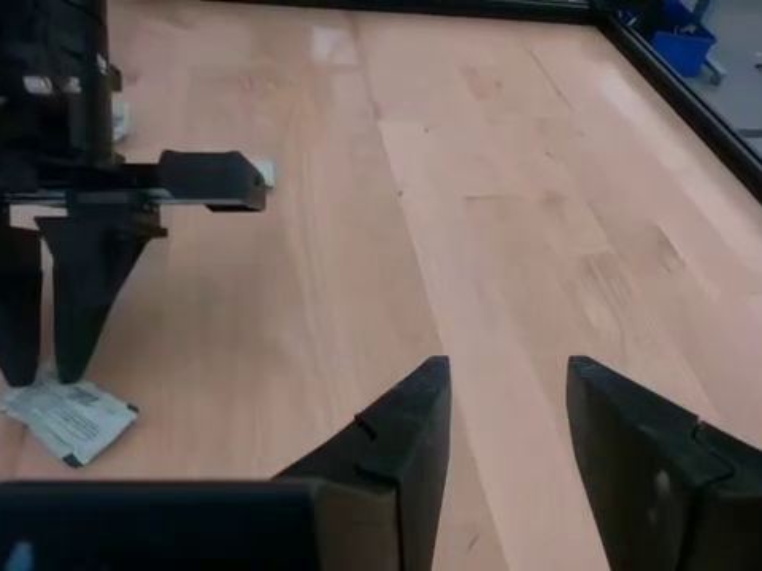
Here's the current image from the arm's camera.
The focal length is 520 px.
right of the claw: the sachet?
[1] No
[2] Yes
-> 1
Is the sachet still farther away than 6 cm along the line the tool tip is pointing?
[1] No
[2] Yes
-> 2
